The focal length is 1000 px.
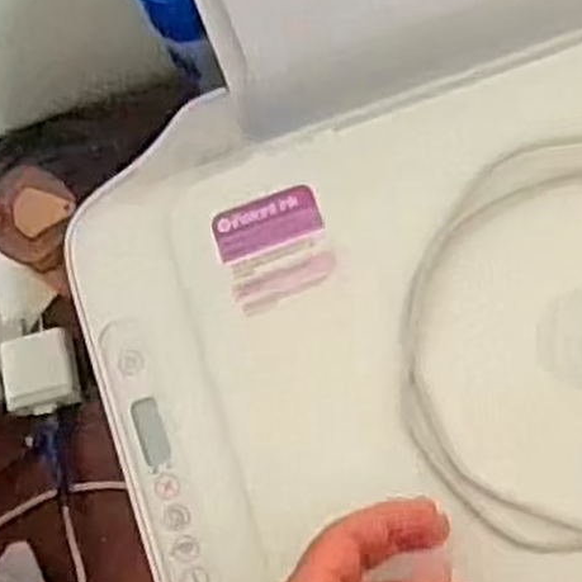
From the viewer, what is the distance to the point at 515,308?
1.454ft

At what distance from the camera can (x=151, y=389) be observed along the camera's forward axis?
461 mm

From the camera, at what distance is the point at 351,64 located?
47.7cm

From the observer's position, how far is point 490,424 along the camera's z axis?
0.436 meters

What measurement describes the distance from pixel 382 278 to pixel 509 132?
0.309 feet

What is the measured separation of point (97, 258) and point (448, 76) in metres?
0.187

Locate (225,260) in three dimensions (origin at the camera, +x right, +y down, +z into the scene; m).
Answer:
(-0.030, -0.014, 0.465)

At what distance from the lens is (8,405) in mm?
597

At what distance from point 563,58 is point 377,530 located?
0.798ft

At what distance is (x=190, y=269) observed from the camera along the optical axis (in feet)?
1.529

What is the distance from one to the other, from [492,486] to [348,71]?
0.203 metres

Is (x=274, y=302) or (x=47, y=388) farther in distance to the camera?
(x=47, y=388)

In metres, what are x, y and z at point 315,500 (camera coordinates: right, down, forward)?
(0.011, 0.094, 0.443)

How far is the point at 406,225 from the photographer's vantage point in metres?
0.468

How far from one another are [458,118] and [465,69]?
24 millimetres

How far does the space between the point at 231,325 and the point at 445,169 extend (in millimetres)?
125

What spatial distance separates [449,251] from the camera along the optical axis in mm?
447

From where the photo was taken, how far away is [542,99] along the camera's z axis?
1.580ft

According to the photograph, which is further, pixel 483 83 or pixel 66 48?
pixel 66 48

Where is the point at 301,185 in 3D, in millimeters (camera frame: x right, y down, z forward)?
(5, -48, 473)

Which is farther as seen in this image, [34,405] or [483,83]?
[34,405]
